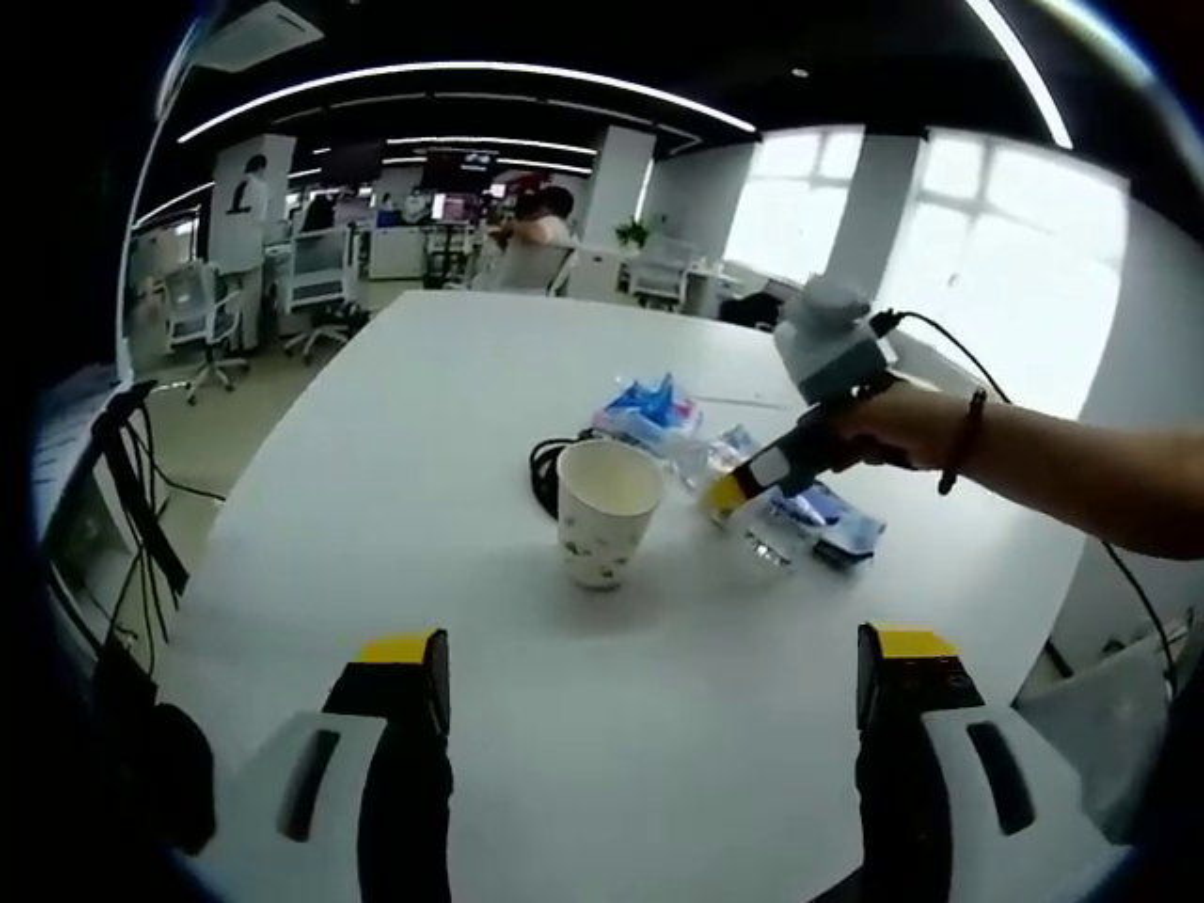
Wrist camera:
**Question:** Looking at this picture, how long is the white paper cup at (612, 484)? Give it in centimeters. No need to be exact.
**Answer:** 10 cm

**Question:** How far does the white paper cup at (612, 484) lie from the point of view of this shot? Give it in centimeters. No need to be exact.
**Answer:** 26 cm

